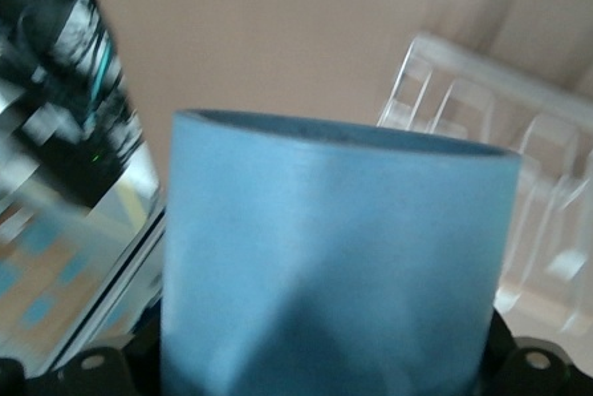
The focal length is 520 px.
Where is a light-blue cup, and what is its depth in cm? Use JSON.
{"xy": [333, 250], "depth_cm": 11.2}
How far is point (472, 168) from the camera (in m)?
0.12
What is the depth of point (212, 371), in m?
0.13
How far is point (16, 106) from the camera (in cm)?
92.7
